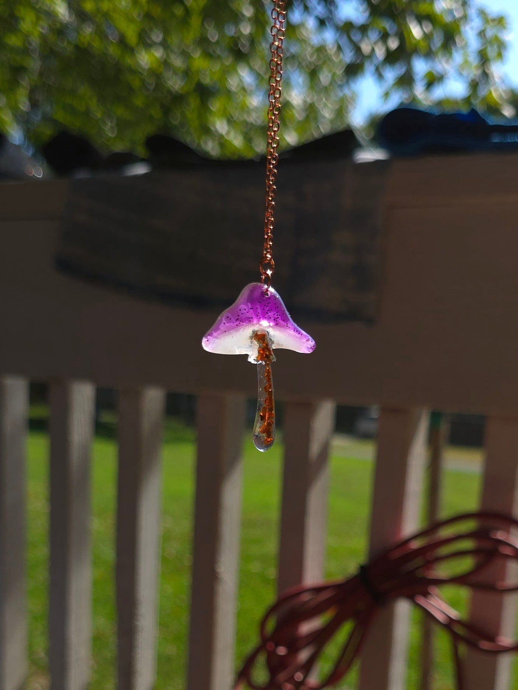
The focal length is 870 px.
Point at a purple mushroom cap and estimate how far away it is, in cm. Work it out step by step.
Location: (253, 321)
Opposite edges: (206, 334), (309, 335)
Span in the image = √((309 − 206)² + (335 − 334)²) = 103 px
Physical span ≈ 2.6 cm
Distance from the camera = focal length × physical span / span in the image = 870 × 2.6 / 103 = 22.0 cm
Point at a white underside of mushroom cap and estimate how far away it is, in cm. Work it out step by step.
Location: (248, 342)
Opposite edges: (202, 344), (308, 338)
Span in the image = √((308 − 202)² + (344 − 338)²) = 106 px
Physical span ≈ 2.7 cm
Distance from the camera = focal length × physical span / span in the image = 870 × 2.7 / 106 = 22.2 cm
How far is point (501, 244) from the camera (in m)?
0.283
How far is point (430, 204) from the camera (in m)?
0.291
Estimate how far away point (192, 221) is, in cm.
32.7
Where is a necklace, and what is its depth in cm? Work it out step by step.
Location: (260, 300)
Opposite edges: (257, 448), (278, 0)
Span in the image = √((278 − 257)² + (448 − 0)²) = 448 px
Physical span ≈ 11.2 cm
Distance from the camera = focal length × physical span / span in the image = 870 × 11.2 / 448 = 21.8 cm
